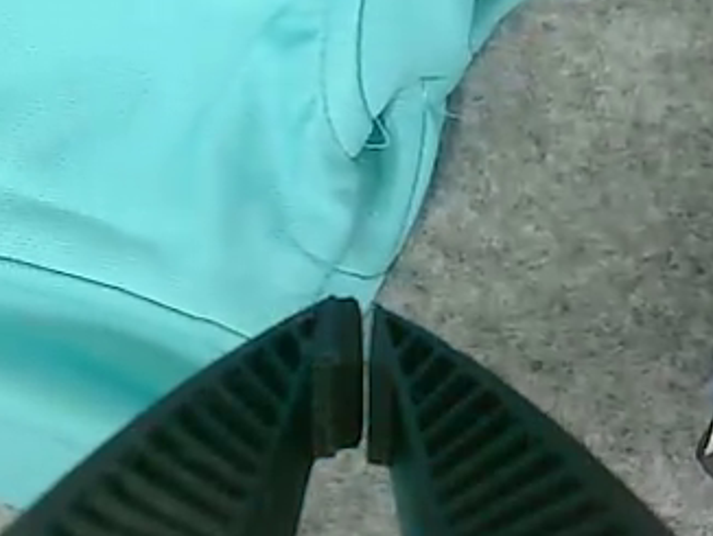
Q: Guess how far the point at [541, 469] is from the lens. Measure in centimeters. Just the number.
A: 10.0
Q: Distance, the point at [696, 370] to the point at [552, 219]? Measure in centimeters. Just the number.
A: 5.5
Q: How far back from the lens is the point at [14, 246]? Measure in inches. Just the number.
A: 8.0
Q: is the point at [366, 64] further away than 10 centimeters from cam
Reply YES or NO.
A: YES
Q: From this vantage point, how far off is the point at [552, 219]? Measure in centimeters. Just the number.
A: 22.2
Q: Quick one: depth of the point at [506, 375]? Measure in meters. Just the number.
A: 0.240
